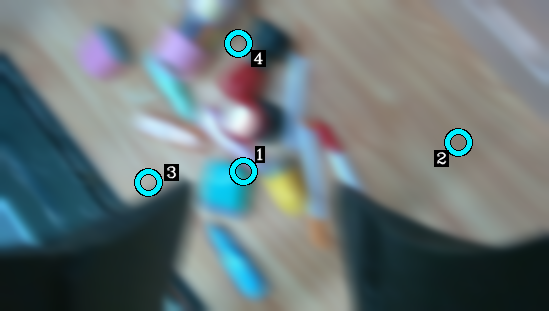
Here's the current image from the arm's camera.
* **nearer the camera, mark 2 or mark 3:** mark 2
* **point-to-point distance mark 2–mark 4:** 8.9 inches
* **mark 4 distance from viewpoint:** 11.6 inches
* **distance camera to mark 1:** 11.2 inches
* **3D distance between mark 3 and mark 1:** 5.1 inches
